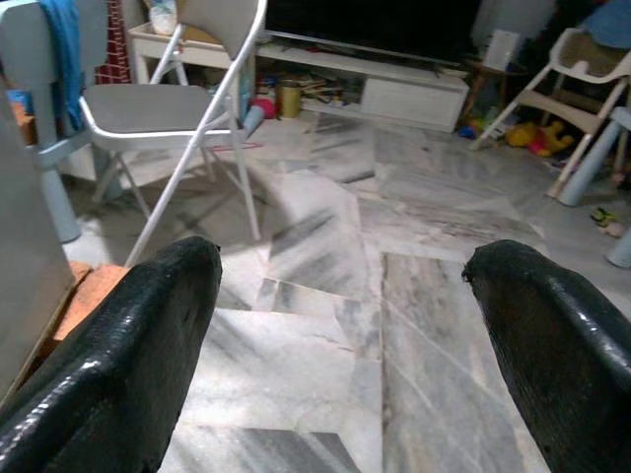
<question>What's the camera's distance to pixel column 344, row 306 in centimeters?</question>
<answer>116.8 centimetres</answer>
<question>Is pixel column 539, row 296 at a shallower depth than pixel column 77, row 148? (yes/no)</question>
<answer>yes</answer>
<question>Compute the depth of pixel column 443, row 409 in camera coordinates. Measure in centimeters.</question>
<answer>96.1 centimetres</answer>
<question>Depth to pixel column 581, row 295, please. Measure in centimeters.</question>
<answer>6.7 centimetres</answer>
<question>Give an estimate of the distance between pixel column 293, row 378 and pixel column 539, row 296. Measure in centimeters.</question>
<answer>95.4 centimetres</answer>
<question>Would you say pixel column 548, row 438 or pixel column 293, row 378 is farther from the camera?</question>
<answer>pixel column 293, row 378</answer>
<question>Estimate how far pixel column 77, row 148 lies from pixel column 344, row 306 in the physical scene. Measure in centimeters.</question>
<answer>89.2 centimetres</answer>
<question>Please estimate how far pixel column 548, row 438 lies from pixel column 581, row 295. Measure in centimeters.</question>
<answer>2.7 centimetres</answer>
